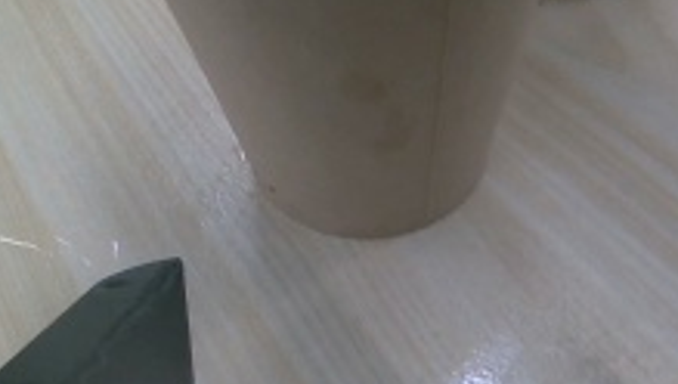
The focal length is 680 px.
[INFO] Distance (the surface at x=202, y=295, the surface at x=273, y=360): 21 millimetres
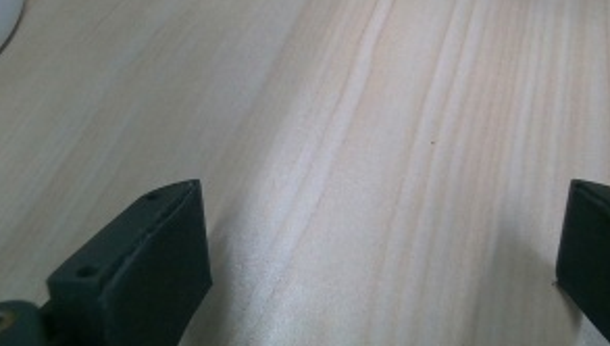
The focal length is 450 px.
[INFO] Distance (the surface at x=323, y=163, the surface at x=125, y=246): 64 millimetres
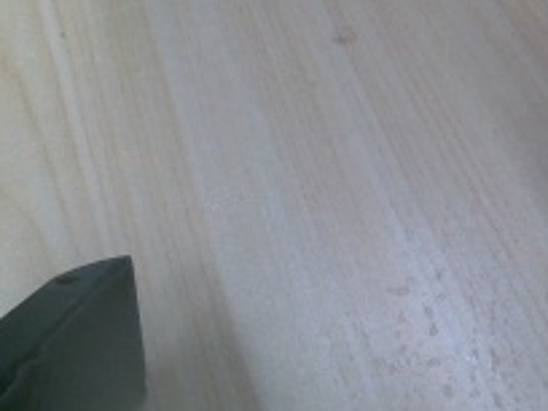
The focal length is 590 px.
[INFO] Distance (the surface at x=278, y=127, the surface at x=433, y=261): 45 millimetres
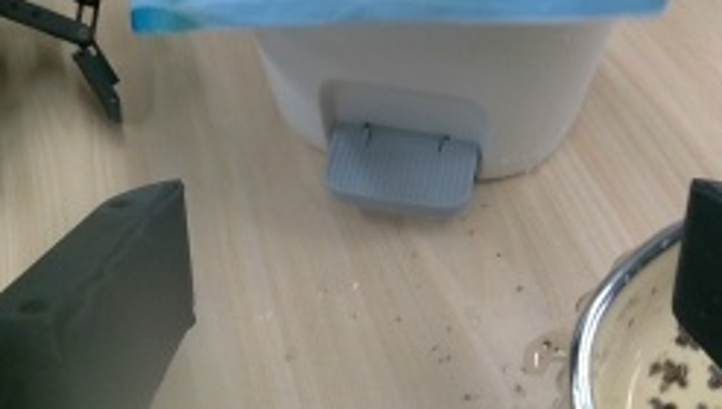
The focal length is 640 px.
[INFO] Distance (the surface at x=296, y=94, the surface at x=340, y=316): 103 millimetres
